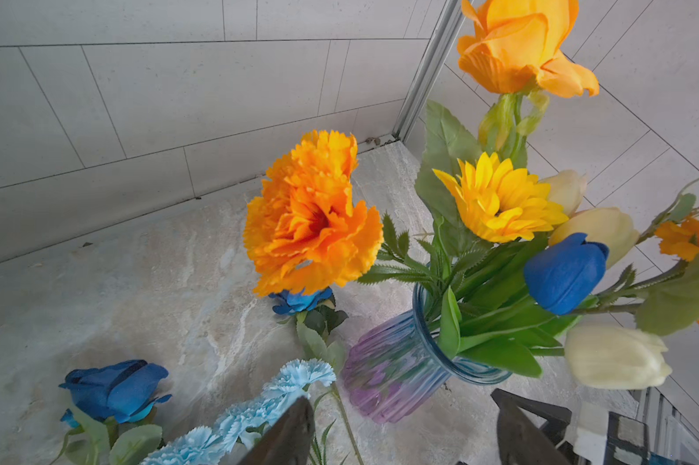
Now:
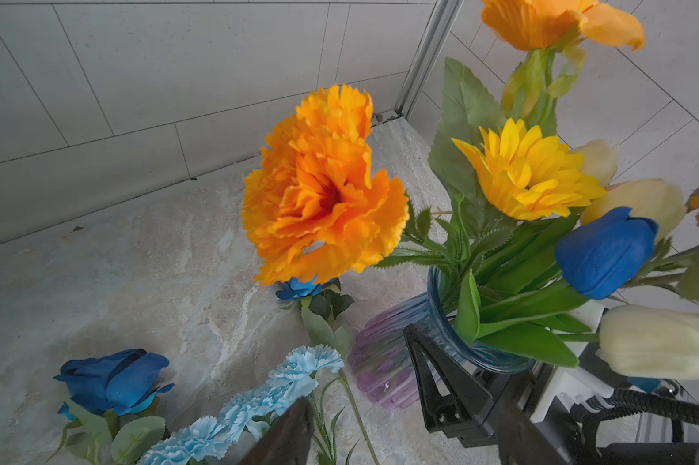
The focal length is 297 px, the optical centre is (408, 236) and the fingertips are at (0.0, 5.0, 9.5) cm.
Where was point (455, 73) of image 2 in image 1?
[436, 112]
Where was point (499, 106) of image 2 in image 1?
[475, 140]
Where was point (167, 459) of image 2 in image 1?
out of view
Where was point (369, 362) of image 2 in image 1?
[360, 377]
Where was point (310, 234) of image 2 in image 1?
[300, 253]
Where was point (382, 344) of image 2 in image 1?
[373, 359]
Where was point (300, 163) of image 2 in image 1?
[293, 194]
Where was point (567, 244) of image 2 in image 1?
[532, 264]
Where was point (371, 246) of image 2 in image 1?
[350, 264]
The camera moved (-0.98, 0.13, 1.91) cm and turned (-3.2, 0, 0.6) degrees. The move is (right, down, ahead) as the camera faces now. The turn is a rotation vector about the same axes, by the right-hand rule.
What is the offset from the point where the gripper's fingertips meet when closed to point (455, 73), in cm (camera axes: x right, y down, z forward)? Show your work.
Match in image 1: (436, 112)
Lens distortion: small
Corrected for the turn = (436, 112) rotated by (3.2, 0, -0.6) degrees = (435, 92)
Parallax in x = 435 - 455 = -20 px
Pixels from centre = 435 - 408 = 27 px
Depth = (focal length * move right - pixels from centre * move ahead) / parallax = (297 * (-0.98) - 27 * 1.91) / (-20) = (-291.06 - 51.57) / (-20) = -342.63 / (-20) = 17.1 cm
Right of the camera: about 2.7 cm
Down from the camera: about -8.8 cm
Offset = (right, down, depth) - fingertips = (2.7, -8.8, 17.1) - (0.0, 5.0, 9.5) = (2.7, -13.8, 7.6) cm
Would the fingertips close on that exact spot? no
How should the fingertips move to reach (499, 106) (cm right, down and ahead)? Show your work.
Match in image 1: (475, 140)
Lens distortion: small
Corrected for the turn = (475, 140) rotated by (3.2, 0, -0.6) degrees = (475, 121)
Parallax in x = 475 - 499 = -24 px
Pixels from centre = 475 - 408 = 67 px
Depth = (focal length * move right - pixels from centre * move ahead) / parallax = (297 * (-0.98) - 67 * 1.91) / (-24) = (-291.06 - 127.97) / (-24) = -419.03 / (-24) = 17.5 cm
Right of the camera: about 5.4 cm
Down from the camera: about -7.2 cm
Offset = (right, down, depth) - fingertips = (5.4, -7.2, 17.5) - (0.0, 5.0, 9.5) = (5.4, -12.2, 8.0) cm
Would the fingertips close on that exact spot? no
